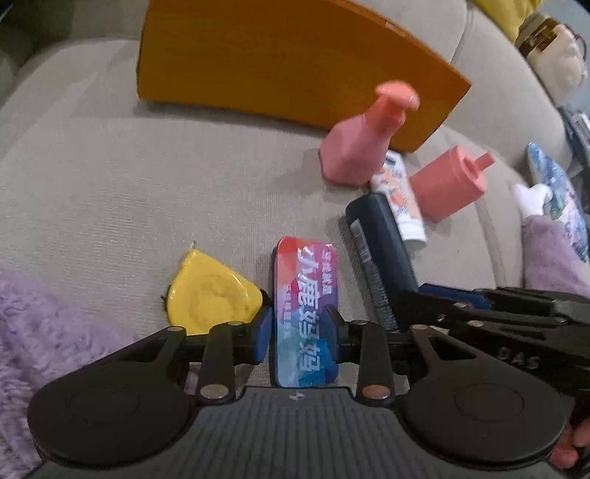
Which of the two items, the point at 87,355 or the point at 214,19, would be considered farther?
the point at 214,19

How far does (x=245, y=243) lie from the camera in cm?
17.6

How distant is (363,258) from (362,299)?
0.030m

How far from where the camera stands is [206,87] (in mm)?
179

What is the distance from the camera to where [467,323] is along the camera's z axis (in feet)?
0.374

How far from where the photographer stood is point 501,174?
502 mm

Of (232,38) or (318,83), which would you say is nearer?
(232,38)

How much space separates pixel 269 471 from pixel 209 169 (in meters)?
0.185

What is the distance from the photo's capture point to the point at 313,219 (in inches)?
8.07

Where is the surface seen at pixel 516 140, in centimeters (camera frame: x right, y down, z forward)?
(62.0, -29.3, 54.6)

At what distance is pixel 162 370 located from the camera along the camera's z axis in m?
0.064

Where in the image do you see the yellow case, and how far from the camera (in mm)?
[210,295], 141 mm

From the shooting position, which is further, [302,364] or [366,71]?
[366,71]

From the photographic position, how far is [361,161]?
0.637 feet

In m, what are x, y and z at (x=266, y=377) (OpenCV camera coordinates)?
(-0.017, 0.077, 0.147)

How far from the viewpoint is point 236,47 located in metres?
0.153

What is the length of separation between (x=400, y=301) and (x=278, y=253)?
0.271 feet

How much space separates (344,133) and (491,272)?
0.894ft
